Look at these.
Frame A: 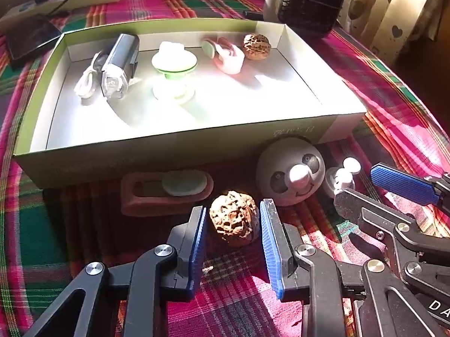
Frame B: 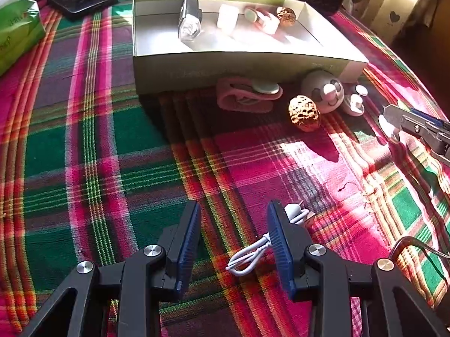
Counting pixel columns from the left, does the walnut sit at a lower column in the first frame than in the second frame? yes
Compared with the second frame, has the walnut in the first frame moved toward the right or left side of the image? left
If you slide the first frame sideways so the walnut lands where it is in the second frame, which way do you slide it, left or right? right
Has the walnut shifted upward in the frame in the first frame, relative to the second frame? no
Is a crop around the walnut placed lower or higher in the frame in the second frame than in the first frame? higher
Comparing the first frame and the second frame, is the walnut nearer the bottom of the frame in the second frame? no
